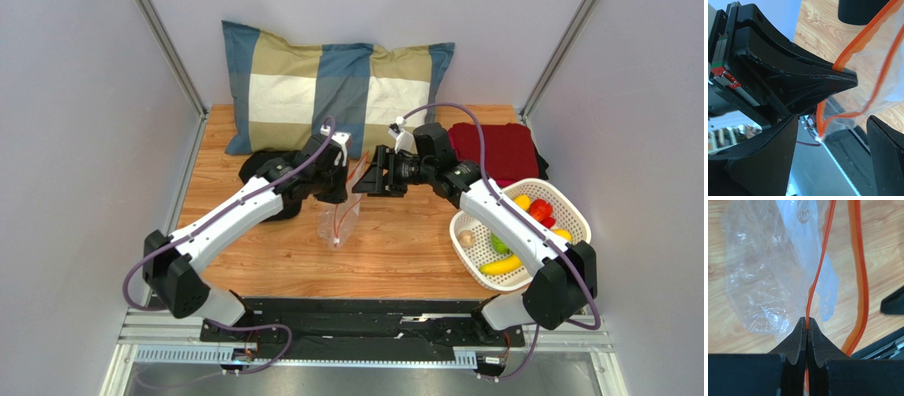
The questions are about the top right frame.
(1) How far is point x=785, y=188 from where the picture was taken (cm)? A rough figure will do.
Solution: 11cm
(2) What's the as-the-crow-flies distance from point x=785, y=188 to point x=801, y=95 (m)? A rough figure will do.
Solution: 0.09m
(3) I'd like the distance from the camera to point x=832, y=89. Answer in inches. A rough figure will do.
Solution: 7in
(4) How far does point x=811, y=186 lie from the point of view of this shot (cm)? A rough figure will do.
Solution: 69cm
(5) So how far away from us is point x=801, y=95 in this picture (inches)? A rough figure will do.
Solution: 7in
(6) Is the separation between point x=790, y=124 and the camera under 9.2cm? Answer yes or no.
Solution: no
